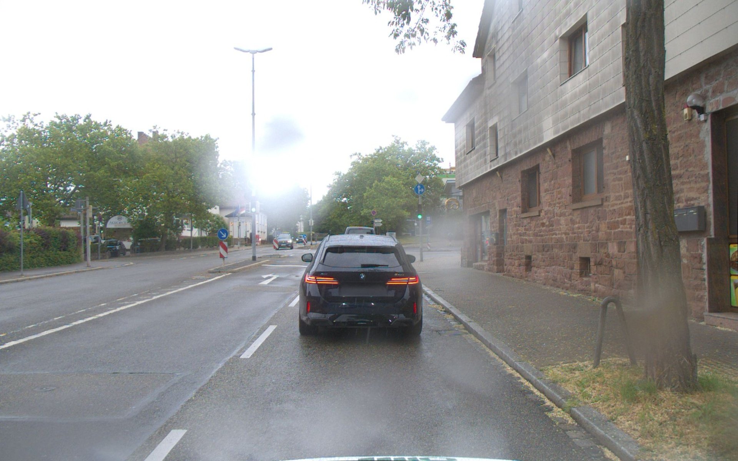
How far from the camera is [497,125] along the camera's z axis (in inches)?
814

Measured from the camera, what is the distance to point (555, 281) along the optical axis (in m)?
15.5

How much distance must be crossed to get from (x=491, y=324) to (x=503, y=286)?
21.4 feet

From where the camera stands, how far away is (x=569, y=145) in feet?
48.4

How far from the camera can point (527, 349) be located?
7.94 metres

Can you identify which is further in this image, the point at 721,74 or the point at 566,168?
the point at 566,168

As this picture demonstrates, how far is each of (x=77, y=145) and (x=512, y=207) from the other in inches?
1735

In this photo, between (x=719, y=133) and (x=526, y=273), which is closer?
(x=719, y=133)

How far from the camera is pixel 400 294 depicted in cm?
863

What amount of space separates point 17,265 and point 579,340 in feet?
86.6

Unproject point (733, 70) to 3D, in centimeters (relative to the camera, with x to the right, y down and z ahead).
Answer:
(507, -210, 876)

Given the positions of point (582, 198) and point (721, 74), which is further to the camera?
point (582, 198)

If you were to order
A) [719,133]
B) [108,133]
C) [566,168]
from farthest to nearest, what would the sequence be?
[108,133] → [566,168] → [719,133]

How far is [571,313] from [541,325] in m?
1.34

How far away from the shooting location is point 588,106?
42.8 ft

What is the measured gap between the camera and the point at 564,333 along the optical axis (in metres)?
8.92

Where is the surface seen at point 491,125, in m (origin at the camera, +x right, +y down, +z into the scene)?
(3.90, -3.25, 20.87)

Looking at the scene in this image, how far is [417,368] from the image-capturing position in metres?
8.55

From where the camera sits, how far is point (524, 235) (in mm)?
18301

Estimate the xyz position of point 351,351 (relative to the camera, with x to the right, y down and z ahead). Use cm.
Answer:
(-32, 163, 847)

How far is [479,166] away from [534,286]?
25.4ft

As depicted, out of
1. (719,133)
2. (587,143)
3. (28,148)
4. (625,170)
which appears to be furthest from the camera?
(28,148)

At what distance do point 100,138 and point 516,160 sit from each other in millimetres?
44985
